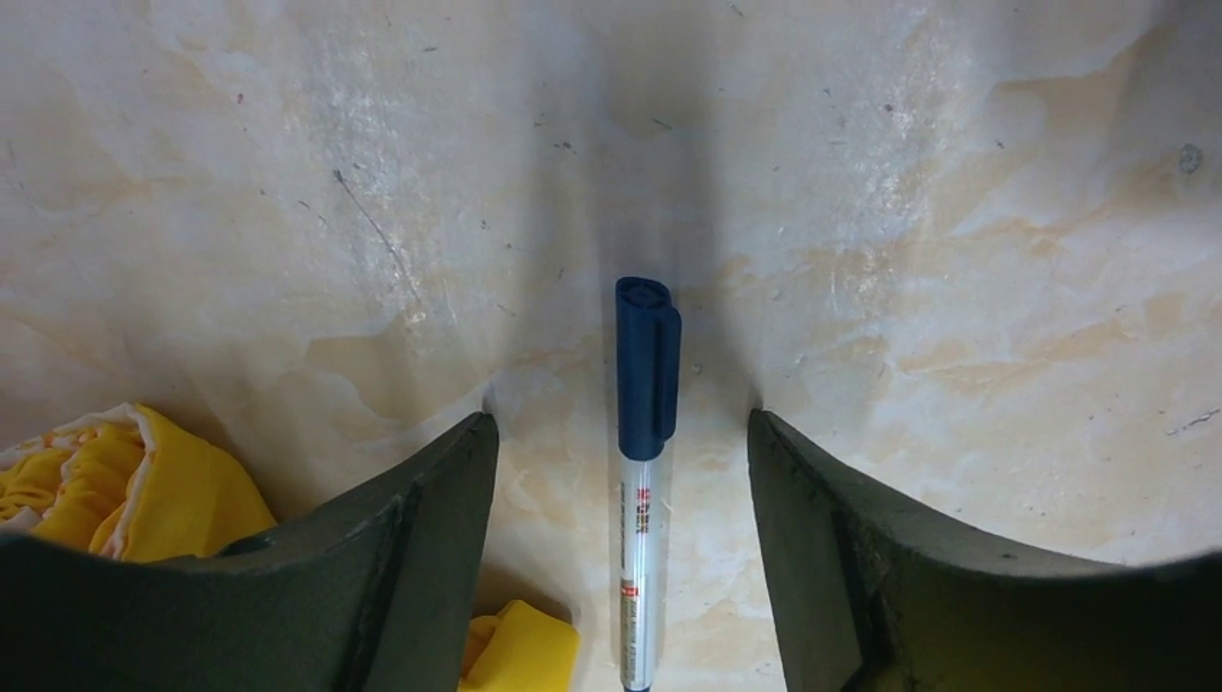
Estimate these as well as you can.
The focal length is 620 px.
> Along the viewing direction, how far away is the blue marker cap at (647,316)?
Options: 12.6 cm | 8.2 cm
12.6 cm
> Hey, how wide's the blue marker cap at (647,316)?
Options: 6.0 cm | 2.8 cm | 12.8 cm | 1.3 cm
1.3 cm
